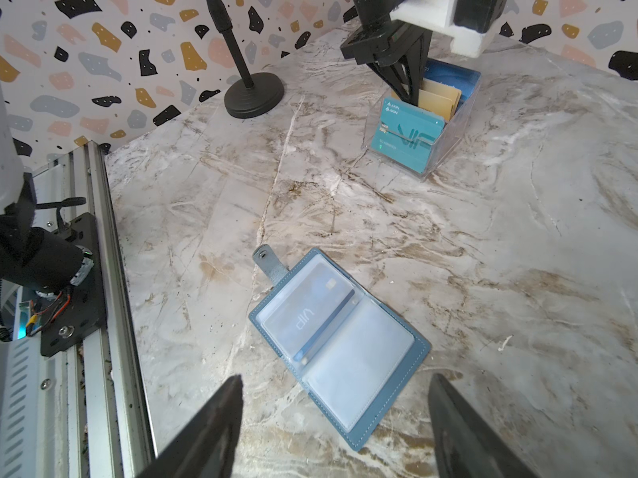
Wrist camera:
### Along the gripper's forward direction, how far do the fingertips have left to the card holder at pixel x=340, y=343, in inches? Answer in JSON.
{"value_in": 4.8}

